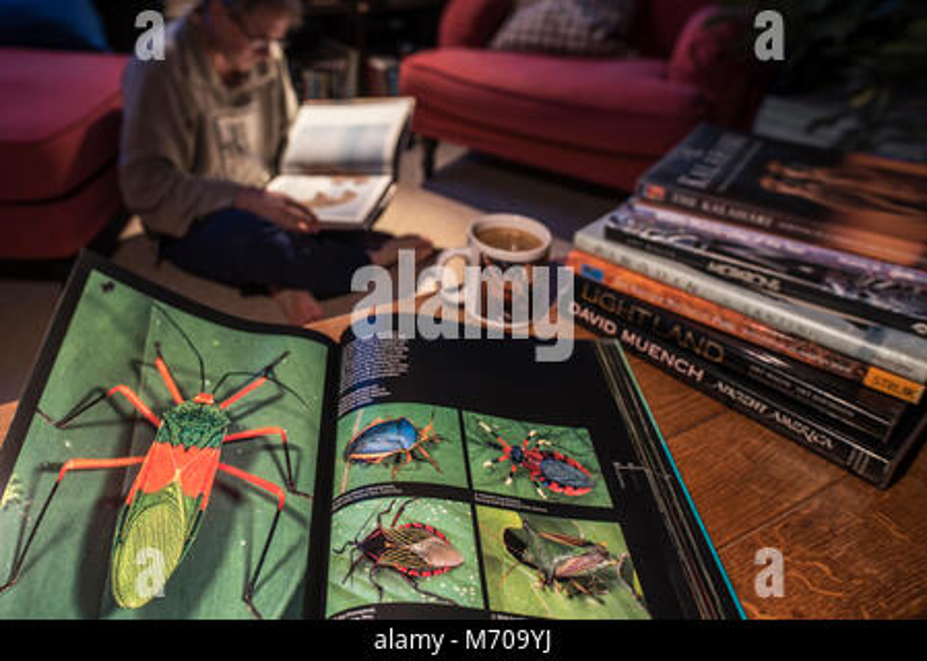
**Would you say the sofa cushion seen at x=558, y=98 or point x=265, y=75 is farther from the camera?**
The sofa cushion seen at x=558, y=98 is further away.

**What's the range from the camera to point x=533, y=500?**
2.0 ft, roughly.

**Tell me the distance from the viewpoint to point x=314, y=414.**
Maybe 2.1 ft.

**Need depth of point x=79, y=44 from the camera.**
Roughly 5.7 ft from the viewpoint.

